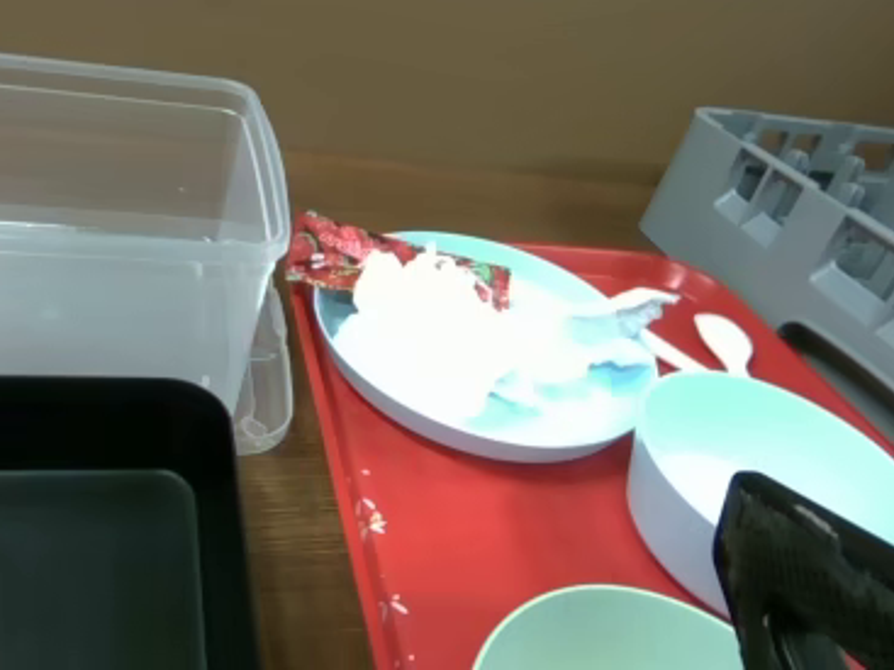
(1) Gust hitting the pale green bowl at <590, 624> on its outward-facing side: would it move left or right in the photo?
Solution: Left.
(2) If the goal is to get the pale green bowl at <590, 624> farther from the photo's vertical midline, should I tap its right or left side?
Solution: Left.
